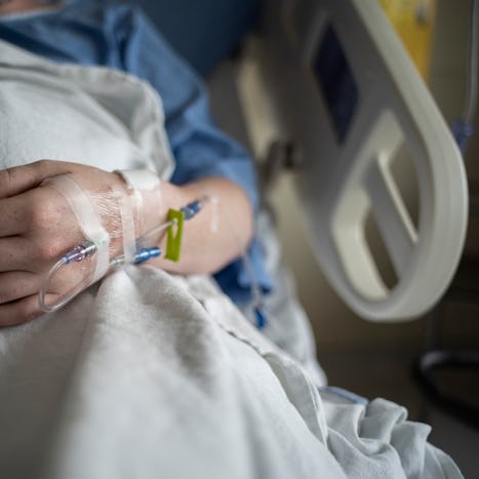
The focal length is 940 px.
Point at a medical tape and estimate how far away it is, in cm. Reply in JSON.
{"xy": [84, 218], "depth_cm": 57.7}
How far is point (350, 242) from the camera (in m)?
0.819
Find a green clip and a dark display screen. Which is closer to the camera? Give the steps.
Green clip: pixel (174, 235), depth ~ 66.4 cm
Dark display screen: pixel (335, 82), depth ~ 83.0 cm
Compare the depths: 66.4 < 83.0
Answer: green clip
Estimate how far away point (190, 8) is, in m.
1.016
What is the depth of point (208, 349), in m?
0.513
